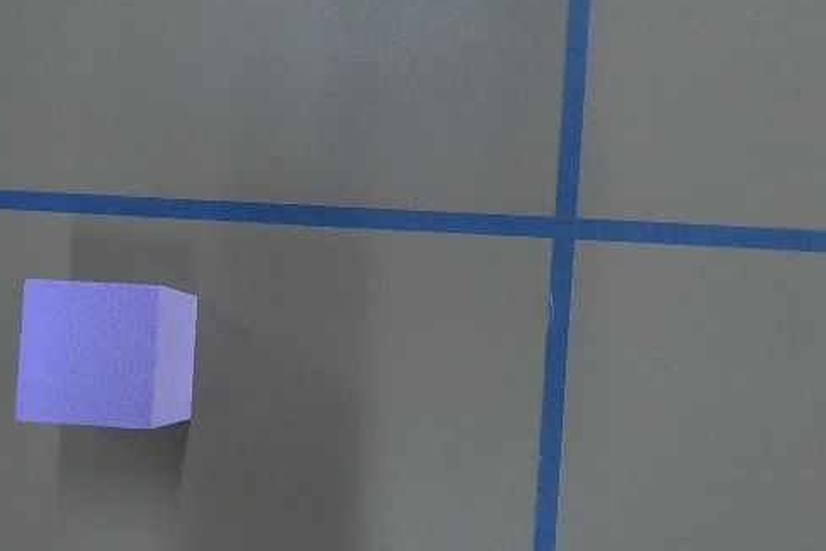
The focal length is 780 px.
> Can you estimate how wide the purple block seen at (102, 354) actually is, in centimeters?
7.8 cm.
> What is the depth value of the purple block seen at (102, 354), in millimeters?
330 mm.
